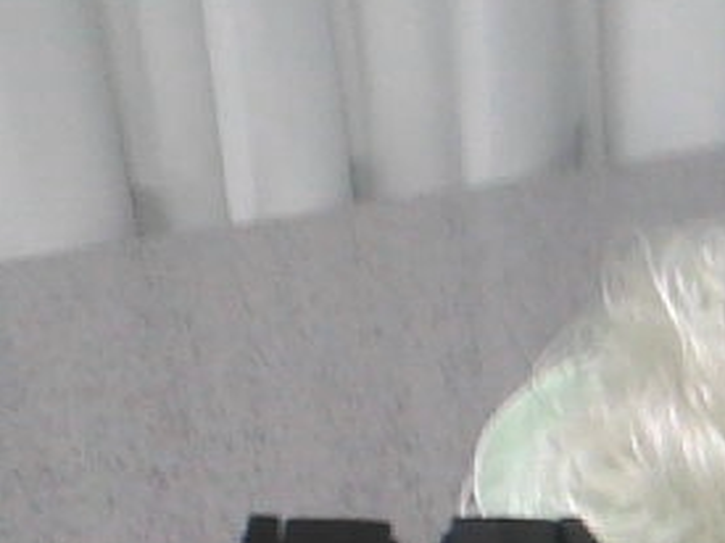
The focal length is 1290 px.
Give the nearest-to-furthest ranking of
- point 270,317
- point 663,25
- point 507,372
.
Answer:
point 507,372, point 270,317, point 663,25

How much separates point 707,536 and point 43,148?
1.493 ft

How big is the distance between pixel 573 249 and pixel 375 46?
7.22 inches

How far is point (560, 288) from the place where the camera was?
2.009 ft

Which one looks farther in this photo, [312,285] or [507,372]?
[312,285]

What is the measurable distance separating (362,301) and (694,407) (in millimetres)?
263

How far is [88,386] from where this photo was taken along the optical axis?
0.58 meters

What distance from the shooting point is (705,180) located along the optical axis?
71.7 centimetres

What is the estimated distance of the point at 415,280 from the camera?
640mm

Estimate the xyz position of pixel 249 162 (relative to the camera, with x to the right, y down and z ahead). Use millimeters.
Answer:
(-62, -60, 720)

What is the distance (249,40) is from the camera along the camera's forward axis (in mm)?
693

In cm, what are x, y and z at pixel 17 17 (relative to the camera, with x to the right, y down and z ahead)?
(-17.7, -13.0, 68.0)

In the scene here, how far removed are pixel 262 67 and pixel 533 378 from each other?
0.847ft

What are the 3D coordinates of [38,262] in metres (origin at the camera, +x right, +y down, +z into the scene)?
(-0.176, -0.005, 0.715)

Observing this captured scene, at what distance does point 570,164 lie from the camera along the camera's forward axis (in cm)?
78.1

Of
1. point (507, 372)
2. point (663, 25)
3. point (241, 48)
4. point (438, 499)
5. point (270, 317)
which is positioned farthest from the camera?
point (663, 25)

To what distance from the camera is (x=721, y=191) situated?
702mm

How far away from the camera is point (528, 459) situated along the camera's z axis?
463 mm

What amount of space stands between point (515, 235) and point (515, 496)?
25.7 centimetres

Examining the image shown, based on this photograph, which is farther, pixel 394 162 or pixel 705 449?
pixel 394 162

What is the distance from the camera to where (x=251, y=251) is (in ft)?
2.28

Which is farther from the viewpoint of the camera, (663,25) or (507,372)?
(663,25)

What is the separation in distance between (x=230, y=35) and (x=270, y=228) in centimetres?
10.7
